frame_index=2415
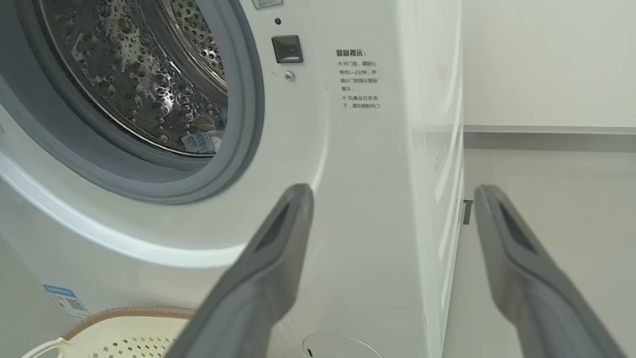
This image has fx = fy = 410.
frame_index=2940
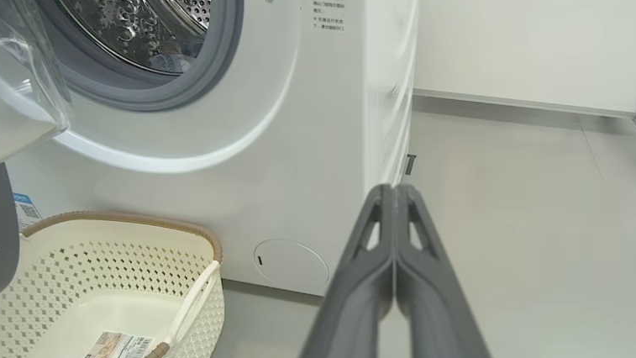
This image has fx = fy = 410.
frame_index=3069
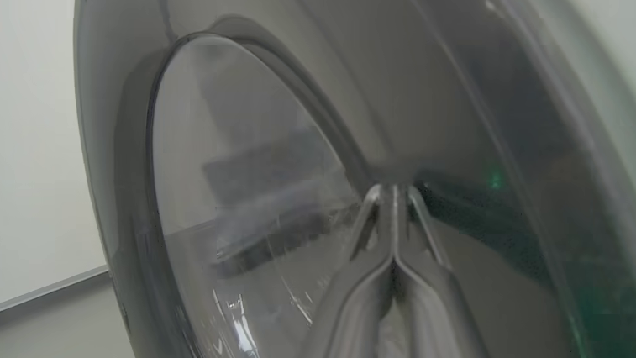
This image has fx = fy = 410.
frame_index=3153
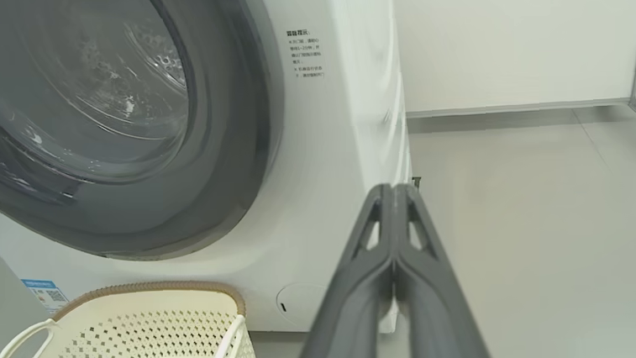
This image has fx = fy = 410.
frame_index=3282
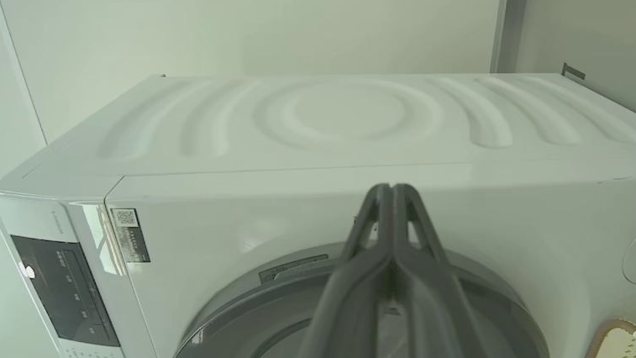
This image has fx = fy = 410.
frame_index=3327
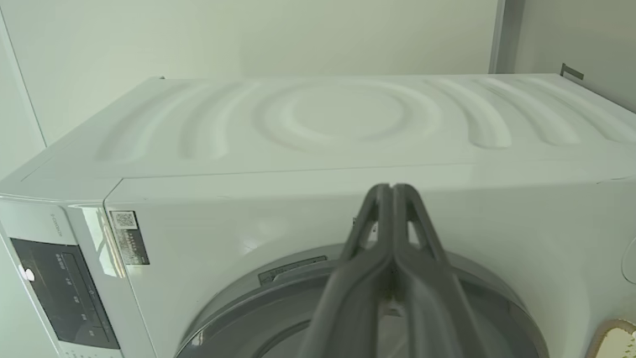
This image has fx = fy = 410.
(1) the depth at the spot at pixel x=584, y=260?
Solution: 46 cm
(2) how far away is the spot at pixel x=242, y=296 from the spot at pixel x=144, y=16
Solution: 82 cm
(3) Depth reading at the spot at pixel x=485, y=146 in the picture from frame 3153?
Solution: 111 cm
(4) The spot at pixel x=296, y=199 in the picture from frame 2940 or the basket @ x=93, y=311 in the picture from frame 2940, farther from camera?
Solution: the basket @ x=93, y=311 in the picture from frame 2940
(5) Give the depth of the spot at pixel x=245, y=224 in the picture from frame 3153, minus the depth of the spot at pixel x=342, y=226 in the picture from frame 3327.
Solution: 11 cm
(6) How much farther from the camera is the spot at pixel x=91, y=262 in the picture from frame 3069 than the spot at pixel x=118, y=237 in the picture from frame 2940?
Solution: 37 cm
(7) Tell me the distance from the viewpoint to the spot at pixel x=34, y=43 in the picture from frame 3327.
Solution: 106 cm
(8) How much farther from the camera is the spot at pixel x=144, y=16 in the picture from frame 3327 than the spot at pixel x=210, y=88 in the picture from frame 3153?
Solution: 60 cm
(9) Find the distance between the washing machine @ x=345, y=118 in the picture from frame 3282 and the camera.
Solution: 62 cm
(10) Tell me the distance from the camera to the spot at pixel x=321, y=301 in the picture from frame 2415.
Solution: 48 cm
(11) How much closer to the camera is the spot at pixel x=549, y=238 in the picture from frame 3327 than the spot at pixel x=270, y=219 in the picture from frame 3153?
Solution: 9 cm
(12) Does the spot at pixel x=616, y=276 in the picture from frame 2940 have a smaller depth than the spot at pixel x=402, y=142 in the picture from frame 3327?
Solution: nope
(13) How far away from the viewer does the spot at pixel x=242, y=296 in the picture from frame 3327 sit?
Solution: 47 cm
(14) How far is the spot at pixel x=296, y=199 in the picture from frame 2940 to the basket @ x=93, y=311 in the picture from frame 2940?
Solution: 40 cm
